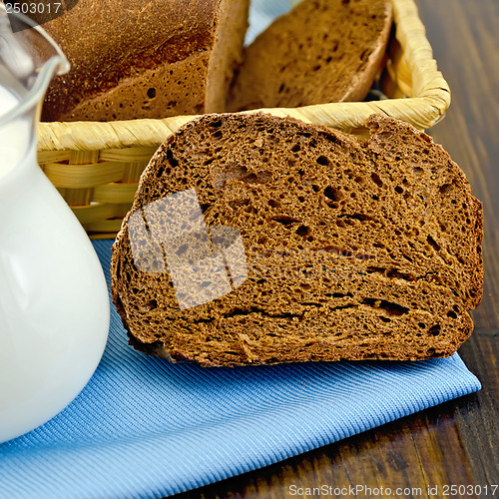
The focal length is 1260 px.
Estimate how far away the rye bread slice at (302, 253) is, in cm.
45.1
